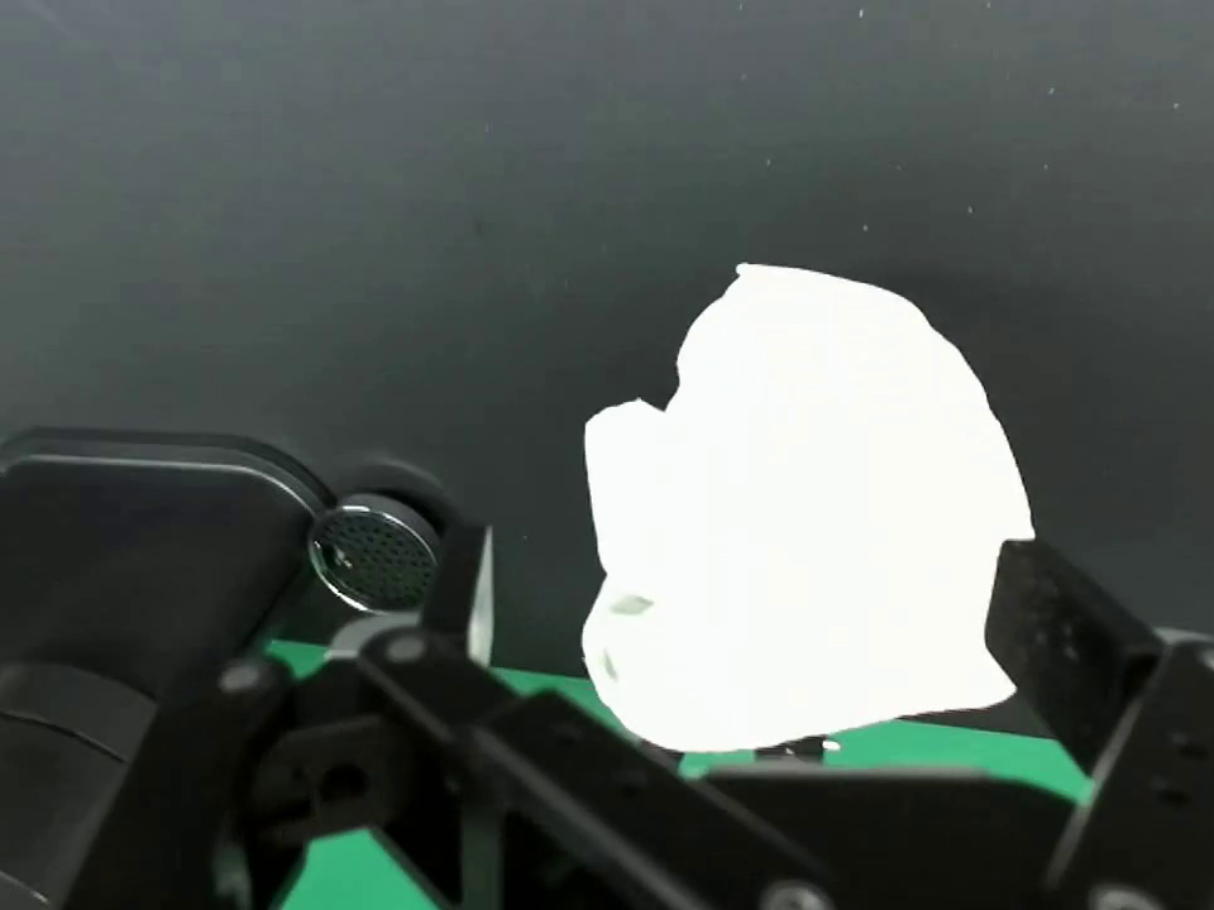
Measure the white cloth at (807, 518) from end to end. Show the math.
Real span ≈ 18.1 cm
Edge pixels: (806, 735), (809, 271)
Span in pixels = √((809 - 806)² + (735 - 271)²) = 464 px
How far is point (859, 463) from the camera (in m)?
0.325
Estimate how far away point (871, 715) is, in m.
0.351
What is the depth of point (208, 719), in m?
0.100
